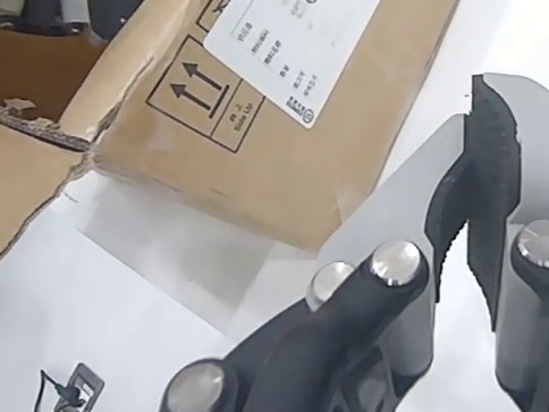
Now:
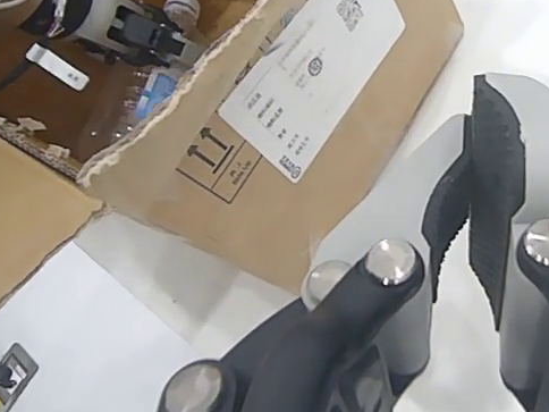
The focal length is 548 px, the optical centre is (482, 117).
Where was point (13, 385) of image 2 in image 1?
[82, 404]
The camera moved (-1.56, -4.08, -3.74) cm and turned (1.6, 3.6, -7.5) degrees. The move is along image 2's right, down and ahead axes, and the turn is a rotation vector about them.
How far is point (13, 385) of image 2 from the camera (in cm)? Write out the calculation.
Match in image 1: (82, 404)
Lens distortion: too large to triangulate
Estimated depth ≈ 106.7 cm
